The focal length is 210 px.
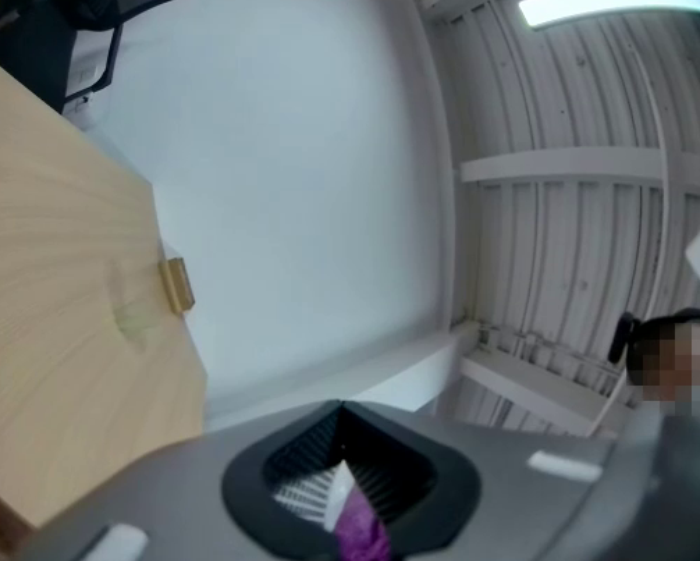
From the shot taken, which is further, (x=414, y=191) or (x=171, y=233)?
(x=414, y=191)

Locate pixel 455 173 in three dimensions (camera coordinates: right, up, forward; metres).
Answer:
(0.694, 0.706, 1.242)

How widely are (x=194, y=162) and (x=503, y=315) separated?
2105mm

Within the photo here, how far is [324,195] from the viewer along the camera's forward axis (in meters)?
0.983

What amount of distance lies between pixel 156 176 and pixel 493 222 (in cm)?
196.1

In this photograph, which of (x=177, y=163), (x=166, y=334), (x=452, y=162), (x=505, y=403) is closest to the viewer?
(x=166, y=334)

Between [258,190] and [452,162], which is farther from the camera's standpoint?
[452,162]

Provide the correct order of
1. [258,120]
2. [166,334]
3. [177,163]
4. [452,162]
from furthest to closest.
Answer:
[452,162] → [258,120] → [177,163] → [166,334]

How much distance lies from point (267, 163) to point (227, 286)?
0.576 metres

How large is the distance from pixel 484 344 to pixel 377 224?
138.3cm

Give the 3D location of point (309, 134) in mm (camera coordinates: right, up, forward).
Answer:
(-179, 697, 882)

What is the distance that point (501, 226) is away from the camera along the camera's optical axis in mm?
1323

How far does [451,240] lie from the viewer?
1.366 meters

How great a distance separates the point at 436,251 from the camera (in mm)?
1435

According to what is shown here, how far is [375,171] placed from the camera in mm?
1085

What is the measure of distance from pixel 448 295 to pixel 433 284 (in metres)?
0.145

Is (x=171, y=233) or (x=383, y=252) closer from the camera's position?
(x=171, y=233)

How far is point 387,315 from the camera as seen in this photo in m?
1.335

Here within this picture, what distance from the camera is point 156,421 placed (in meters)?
0.332

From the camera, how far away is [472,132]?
126.1 cm

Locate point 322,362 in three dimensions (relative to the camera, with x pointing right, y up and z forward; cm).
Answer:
(-16.1, -48.6, 116.8)

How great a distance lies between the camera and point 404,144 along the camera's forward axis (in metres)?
1.138

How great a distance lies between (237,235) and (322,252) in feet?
1.342
